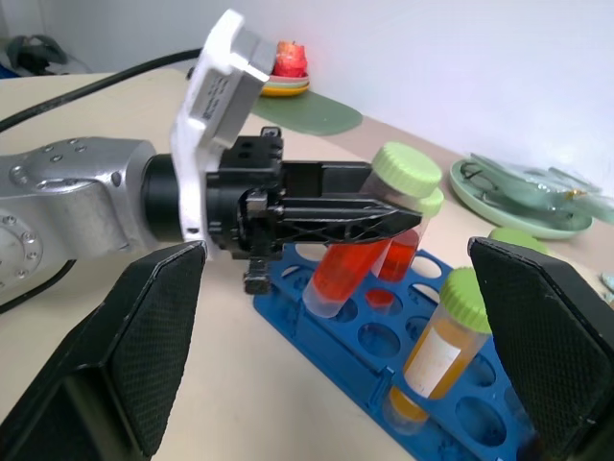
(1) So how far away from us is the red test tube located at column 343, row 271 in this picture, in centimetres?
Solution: It's about 22.7 cm away.
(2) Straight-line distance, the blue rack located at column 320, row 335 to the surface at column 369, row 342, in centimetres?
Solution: Looks like 3.2 cm.
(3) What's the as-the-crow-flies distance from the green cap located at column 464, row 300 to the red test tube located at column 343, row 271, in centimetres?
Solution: Looks like 7.4 cm.
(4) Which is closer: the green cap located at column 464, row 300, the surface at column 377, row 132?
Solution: Closer: the green cap located at column 464, row 300
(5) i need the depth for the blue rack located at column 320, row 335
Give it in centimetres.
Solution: It's roughly 25.3 cm from the lens.
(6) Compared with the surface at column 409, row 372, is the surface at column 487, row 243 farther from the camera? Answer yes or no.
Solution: No
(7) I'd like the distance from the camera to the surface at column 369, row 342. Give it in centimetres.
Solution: It's roughly 24.9 cm from the lens.
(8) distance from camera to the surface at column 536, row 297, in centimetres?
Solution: Estimated at 7.2 cm.
